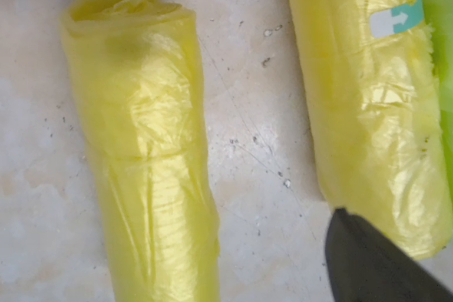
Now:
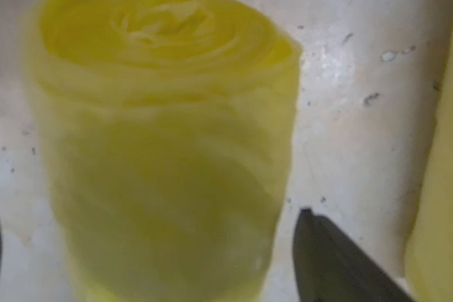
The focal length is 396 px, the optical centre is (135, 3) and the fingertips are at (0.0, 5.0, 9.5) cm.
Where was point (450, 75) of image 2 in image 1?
[297, 36]
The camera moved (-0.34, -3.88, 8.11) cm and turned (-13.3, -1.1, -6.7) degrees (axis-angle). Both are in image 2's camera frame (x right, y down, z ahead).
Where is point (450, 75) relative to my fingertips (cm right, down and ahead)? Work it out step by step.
Match in image 1: (297, 36)
Lens distortion: small
Corrected for the turn = (297, 36) rotated by (13.3, 1.1, 6.7) degrees = (307, -37)
Disparity in x = 307 - 450 = -143 px
Pixels from centre = 307 - 135 = 172 px
Depth = (focal length * move right - pixels from centre * move ahead) / disparity = (396 * (-0.34) - 172 * 8.11) / (-143) = (-134.64 - 1394.92) / (-143) = -1529.56 / (-143) = 10.7 cm
Right of the camera = (x - centre x) * depth / focal length = (450 - 135) * 10.7 / 396 = 8.5 cm
Down from the camera = (y - centre y) * depth / focal length = (75 - 3) * 10.7 / 396 = 1.9 cm
From the fingertips = (right, down, depth) - fingertips = (8.5, 1.9, 10.7) - (0.0, 5.0, 9.5) = (8.5, -3.1, 1.2) cm
Is that point where the fingertips would close? no
